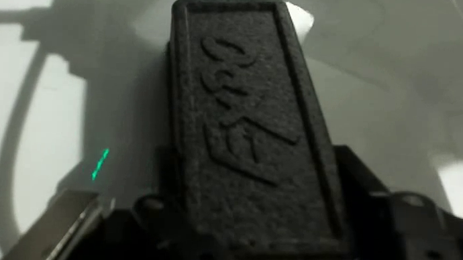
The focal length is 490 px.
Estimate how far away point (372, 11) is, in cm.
29.5
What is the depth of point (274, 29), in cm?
19.2
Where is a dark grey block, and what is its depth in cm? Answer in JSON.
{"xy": [250, 80], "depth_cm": 17.2}
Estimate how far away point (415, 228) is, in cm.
10.8
